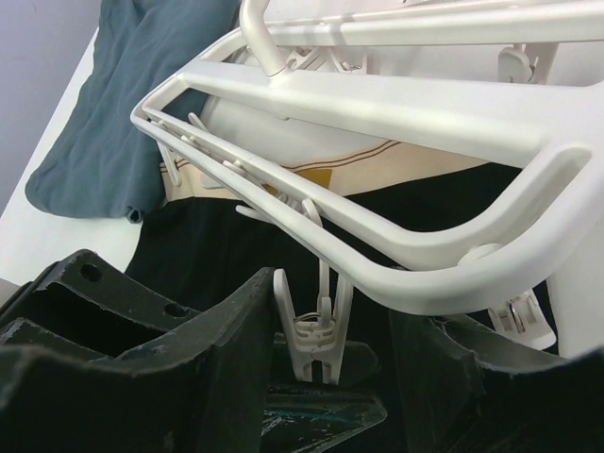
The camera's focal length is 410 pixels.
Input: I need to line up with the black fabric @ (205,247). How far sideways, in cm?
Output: 9.9 centimeters left
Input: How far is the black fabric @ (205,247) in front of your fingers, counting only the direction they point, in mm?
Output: about 106 millimeters
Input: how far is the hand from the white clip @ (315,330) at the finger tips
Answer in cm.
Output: about 2.1 centimeters
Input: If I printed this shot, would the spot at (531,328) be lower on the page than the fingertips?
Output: yes
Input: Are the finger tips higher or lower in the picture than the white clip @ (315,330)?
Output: higher
